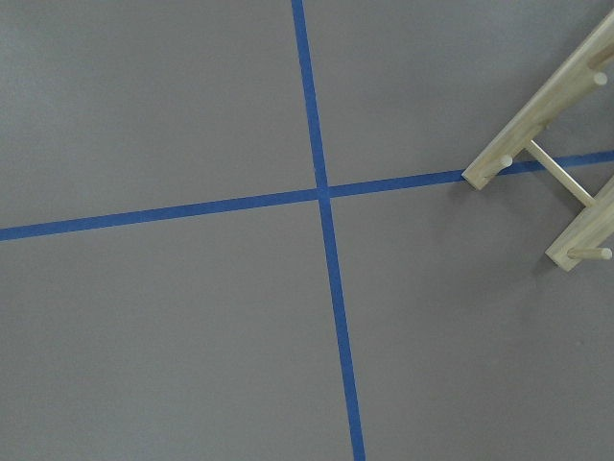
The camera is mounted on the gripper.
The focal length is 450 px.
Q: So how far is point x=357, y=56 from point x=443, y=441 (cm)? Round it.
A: 34 centimetres
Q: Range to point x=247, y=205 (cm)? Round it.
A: 38 centimetres
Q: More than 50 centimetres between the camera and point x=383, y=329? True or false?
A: False
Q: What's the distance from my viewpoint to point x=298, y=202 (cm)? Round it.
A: 38 centimetres
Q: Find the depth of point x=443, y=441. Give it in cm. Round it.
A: 37 centimetres
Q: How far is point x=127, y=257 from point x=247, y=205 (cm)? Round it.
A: 11 centimetres
